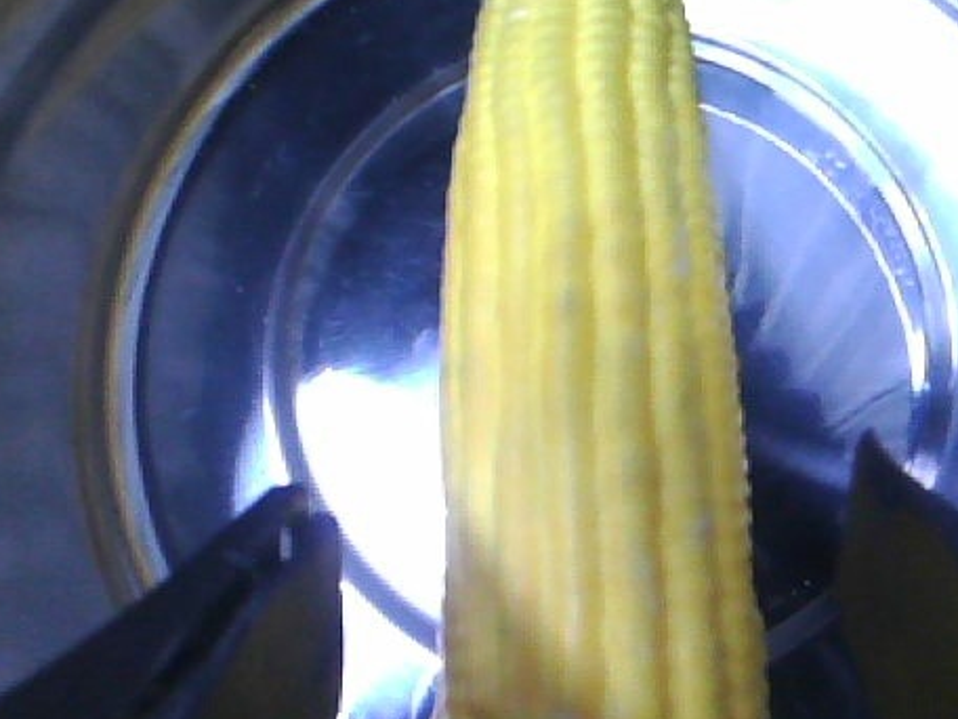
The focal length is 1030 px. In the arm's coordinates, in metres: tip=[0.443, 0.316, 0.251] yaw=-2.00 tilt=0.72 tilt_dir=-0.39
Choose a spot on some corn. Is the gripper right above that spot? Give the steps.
Corn: pixel (604, 398)
Spot straight below the gripper: (591, 552)
Error right in the picture ~ 0.003 m
Error up in the picture ~ 0.016 m
Picture right, in the arm's axes = (cos(yaw), sin(yaw)) = (cos(-2.00), sin(-2.00)) = (-0.416, -0.909)
Picture up, in the arm's axes = (-sin(yaw), cos(yaw)) = (0.909, -0.416)
Move = error right * picture right + error up * picture up = 0.003 * (-0.416, -0.909) + 0.016 * (0.909, -0.416) = (0.013, -0.009) m
New position = tip + move = (0.443, 0.316) + (0.013, -0.009) = (0.456, 0.307) m
Distance to move = sqrt(0.013**2 + (-0.009)**2) = 0.016 m
Lined up (within 0.02 m)? 0.016 < 0.02, so yes
